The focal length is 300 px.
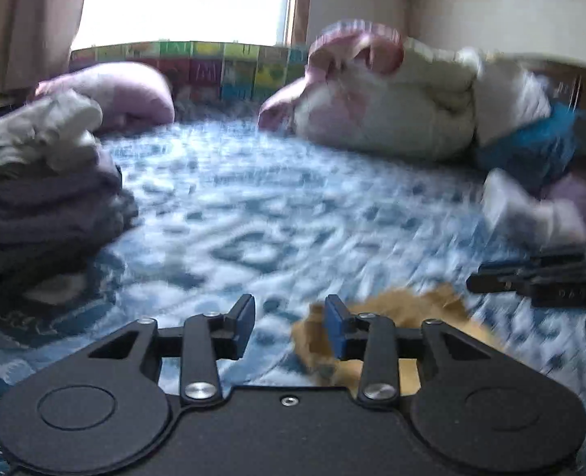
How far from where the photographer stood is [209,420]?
52 millimetres

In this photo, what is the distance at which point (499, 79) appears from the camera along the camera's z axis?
2.412 feet

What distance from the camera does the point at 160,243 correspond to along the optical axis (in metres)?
0.300

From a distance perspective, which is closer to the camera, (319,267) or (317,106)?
(319,267)

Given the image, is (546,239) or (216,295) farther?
(546,239)

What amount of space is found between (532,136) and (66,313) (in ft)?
3.522

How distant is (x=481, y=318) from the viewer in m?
0.245

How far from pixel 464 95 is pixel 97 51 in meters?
1.634

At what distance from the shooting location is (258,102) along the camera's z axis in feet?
5.014

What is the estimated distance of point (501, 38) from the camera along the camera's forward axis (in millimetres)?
970

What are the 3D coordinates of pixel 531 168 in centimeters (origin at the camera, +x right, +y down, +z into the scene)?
(68.2, -19.4, 65.2)

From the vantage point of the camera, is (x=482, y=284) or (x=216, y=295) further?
(x=216, y=295)

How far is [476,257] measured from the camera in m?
0.355

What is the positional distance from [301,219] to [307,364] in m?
0.235

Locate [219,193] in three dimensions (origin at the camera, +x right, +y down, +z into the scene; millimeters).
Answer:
(-111, -67, 446)

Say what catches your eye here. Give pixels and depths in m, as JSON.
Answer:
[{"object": "bedspread", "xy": [289, 222], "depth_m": 0.381}]

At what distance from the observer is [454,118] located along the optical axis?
2.536ft

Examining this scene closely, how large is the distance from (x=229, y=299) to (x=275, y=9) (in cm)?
176.5
